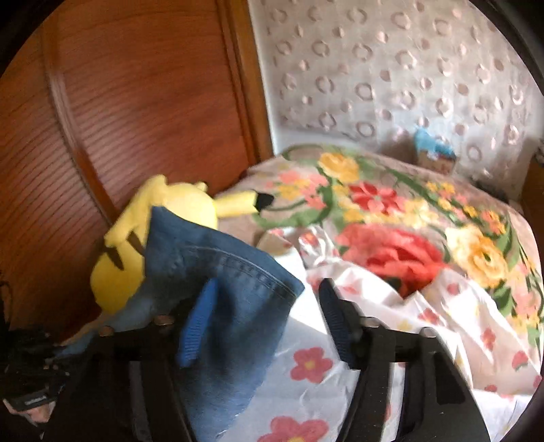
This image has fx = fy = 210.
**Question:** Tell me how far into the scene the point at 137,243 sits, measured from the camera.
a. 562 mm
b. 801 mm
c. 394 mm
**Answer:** c.

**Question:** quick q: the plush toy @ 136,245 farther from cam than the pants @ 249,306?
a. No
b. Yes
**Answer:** b.

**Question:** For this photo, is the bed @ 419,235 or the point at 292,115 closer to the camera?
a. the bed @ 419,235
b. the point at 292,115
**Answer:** a.

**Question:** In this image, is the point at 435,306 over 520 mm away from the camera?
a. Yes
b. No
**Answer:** b.

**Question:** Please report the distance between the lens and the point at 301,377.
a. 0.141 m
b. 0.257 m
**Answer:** a.

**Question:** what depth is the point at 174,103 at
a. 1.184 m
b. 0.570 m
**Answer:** b.

